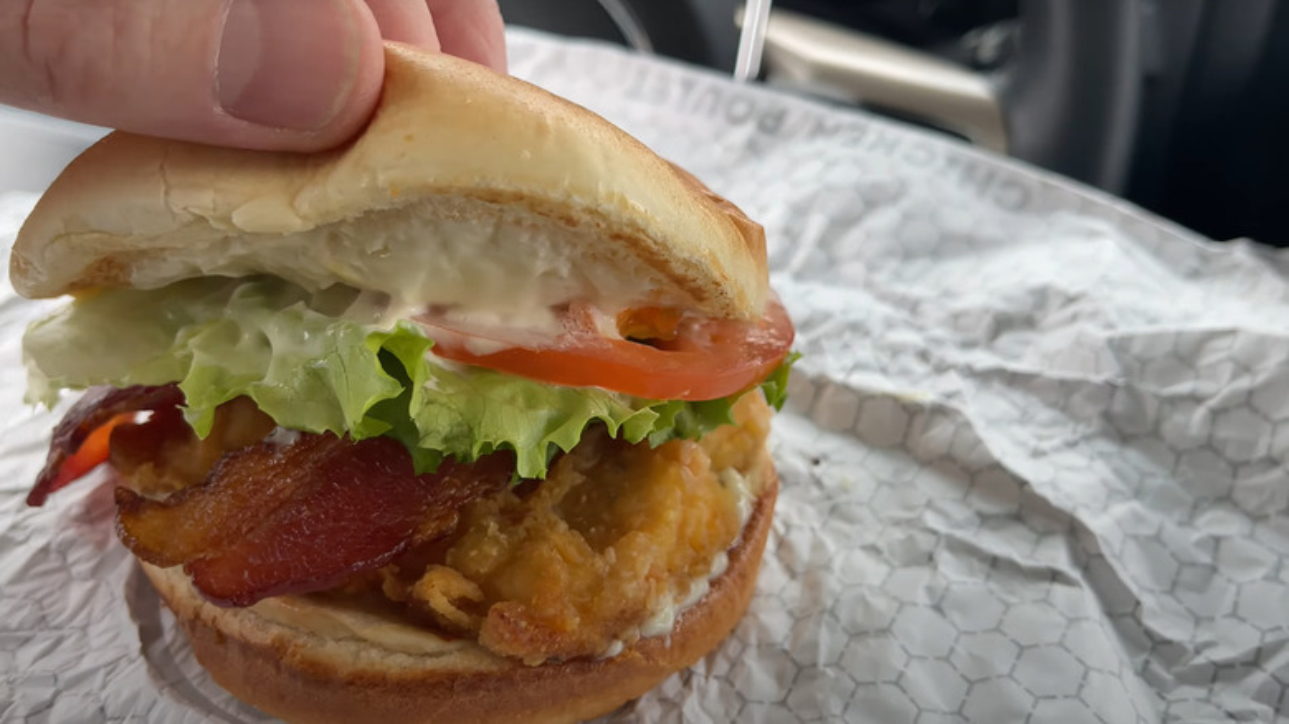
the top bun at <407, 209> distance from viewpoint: 216 mm
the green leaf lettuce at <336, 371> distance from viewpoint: 224 mm
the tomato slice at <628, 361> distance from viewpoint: 234 mm
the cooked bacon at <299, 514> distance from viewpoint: 238 mm
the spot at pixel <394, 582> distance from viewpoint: 242 mm
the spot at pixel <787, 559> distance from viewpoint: 298 mm
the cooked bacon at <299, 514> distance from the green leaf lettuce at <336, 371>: 27 mm
